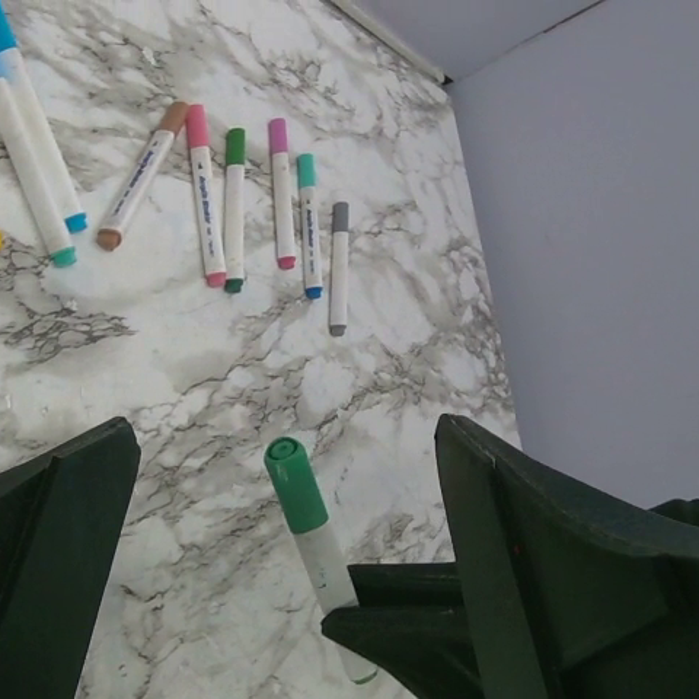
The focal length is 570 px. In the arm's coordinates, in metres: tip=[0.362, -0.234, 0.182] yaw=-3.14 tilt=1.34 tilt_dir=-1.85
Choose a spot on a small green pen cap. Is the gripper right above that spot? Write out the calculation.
Small green pen cap: pixel (286, 457)
Spot straight below the gripper: (4, 478)
Gap right in the picture ~ 0.012 m
Gap up in the picture ~ -0.005 m, after correcting for the viewing angle (in raw pixels, the point is above the landing spot)
Picture right, in the arm's axes = (cos(yaw), sin(yaw)) = (cos(-3.14), sin(-3.14)) = (-1.000, -0.002)
Picture up, in the arm's axes = (-sin(yaw), cos(yaw)) = (0.002, -1.000)
Move = gap right * picture right + gap up * picture up = 0.012 * (-1.000, -0.002) + (-0.005) * (0.002, -1.000) = (-0.012, 0.005) m
Goal = tip + move = (0.362, -0.234) + (-0.012, 0.005) = (0.350, -0.229) m
Distance to move = sqrt((-0.012)**2 + 0.005**2) = 0.013 m
Lined up (within 0.02 m)? 0.013 < 0.02, so yes
